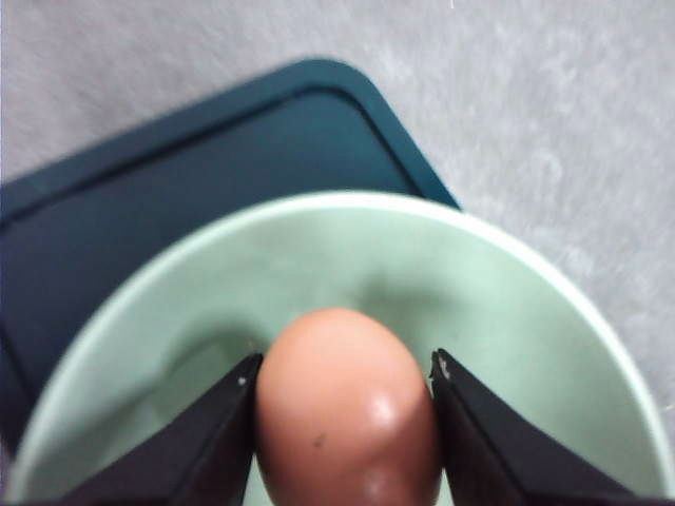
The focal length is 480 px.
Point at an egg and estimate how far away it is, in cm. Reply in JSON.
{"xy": [348, 431], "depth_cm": 9.6}
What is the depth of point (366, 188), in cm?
18.2
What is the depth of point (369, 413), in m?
0.098
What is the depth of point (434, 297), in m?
0.136
